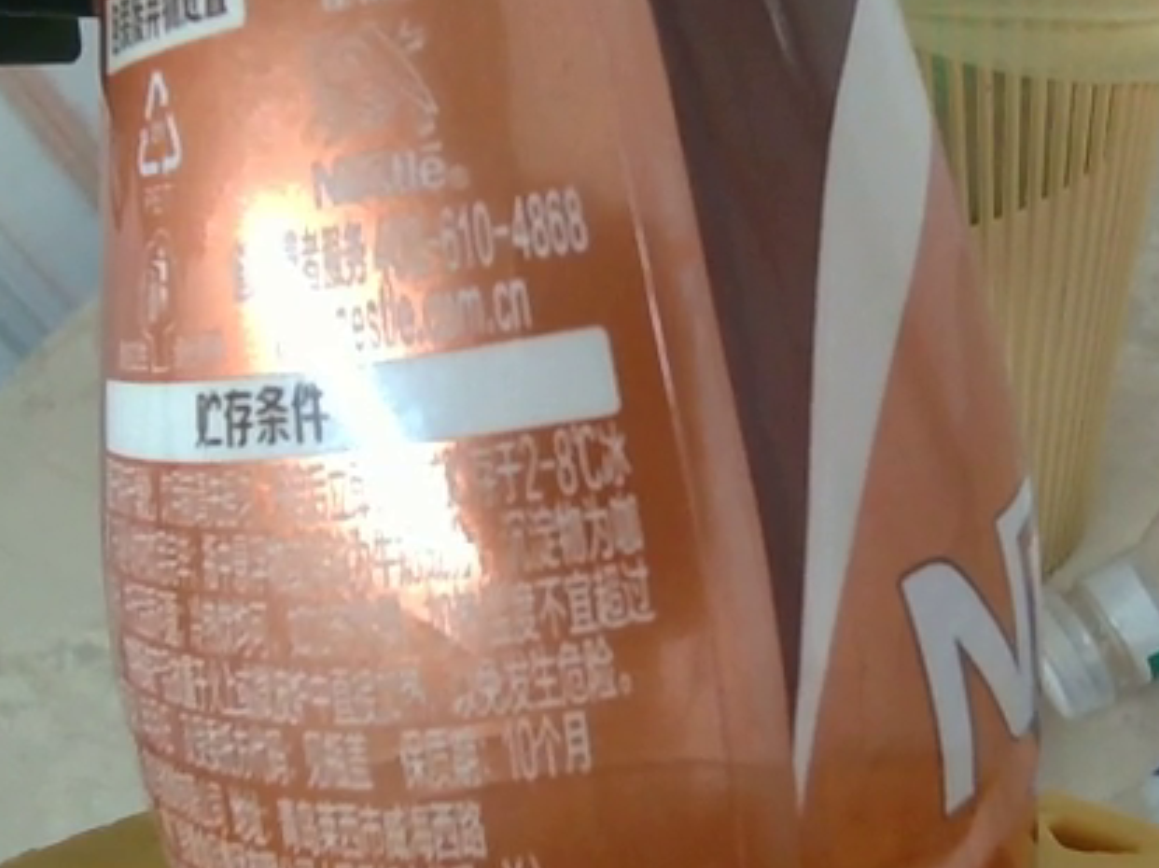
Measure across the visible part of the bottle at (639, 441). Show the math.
Actual size: about 5.3 cm
Opposite edges: (104, 444), (1011, 440)
Size in the image = sqrt((1011 - 104)^2 + (444 - 440)^2) = 907 px
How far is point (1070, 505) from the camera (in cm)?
38.0
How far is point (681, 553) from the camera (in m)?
0.054
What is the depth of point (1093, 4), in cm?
20.9
